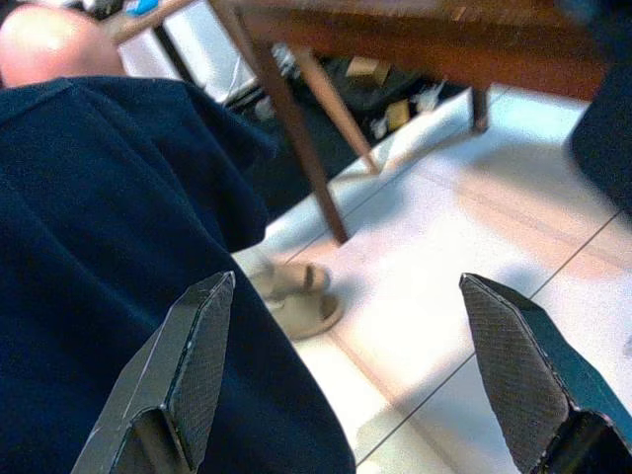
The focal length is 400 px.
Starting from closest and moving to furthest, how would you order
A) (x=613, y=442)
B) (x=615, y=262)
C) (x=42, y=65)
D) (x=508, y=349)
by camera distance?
(x=613, y=442), (x=508, y=349), (x=42, y=65), (x=615, y=262)

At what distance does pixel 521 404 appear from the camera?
0.267 feet

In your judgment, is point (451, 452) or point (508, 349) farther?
point (451, 452)

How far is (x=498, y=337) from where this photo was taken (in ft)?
0.307

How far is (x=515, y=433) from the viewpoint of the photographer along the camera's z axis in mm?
84

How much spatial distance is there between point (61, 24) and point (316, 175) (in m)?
0.586

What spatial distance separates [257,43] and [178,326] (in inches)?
32.27

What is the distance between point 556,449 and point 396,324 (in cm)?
86.3

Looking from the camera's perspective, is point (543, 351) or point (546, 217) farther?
point (546, 217)

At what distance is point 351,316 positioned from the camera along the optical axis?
0.970m

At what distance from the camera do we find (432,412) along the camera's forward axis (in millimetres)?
759

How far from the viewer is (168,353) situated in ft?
0.255

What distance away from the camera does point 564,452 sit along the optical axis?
0.071 metres

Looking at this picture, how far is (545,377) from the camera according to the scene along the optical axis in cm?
7.3

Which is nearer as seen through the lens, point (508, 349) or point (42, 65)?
point (508, 349)

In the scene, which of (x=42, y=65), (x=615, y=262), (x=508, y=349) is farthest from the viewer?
(x=615, y=262)

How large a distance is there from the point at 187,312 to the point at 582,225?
3.312 feet

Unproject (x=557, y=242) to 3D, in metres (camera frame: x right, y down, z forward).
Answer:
(0.532, 0.022, 0.885)

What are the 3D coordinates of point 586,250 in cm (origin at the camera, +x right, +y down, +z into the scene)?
(57.5, 3.8, 85.3)

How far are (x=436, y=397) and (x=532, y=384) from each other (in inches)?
30.39

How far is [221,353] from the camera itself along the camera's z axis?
0.097 metres

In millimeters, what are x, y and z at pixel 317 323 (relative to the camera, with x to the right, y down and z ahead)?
(1, 222, 979)

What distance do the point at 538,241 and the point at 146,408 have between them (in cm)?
98.5
